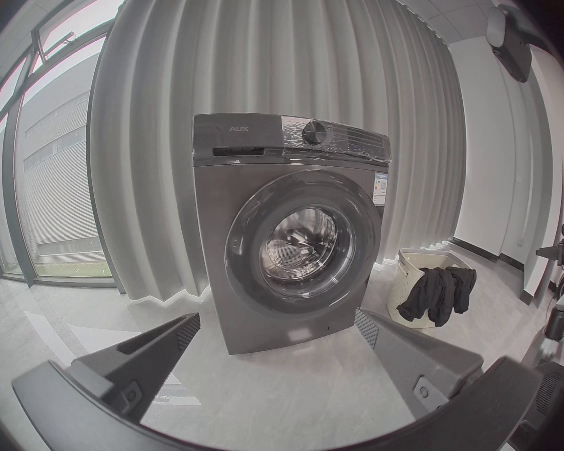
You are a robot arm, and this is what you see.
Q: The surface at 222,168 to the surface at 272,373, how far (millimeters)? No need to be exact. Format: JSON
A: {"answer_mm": 728}
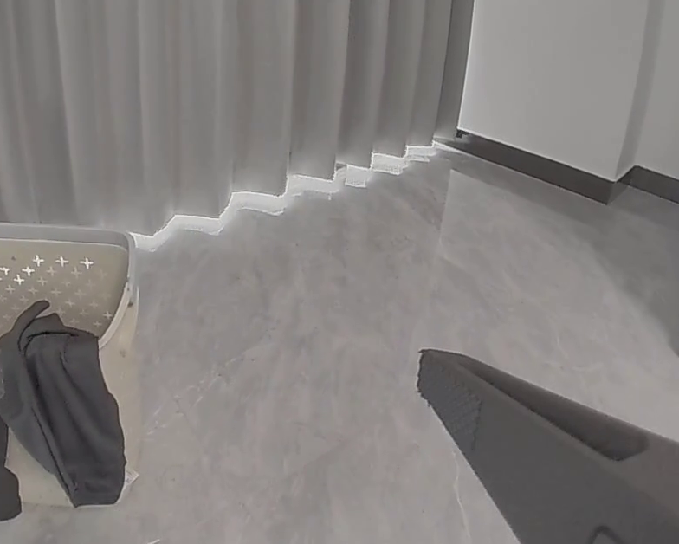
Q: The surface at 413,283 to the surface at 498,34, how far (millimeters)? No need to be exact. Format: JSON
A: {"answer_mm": 1192}
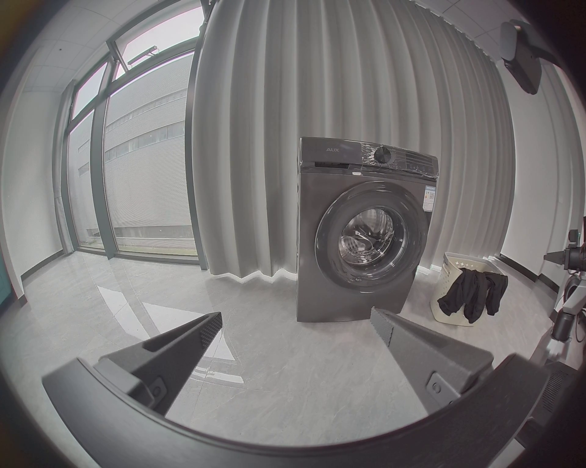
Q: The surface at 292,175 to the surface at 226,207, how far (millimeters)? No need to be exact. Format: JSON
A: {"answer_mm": 472}
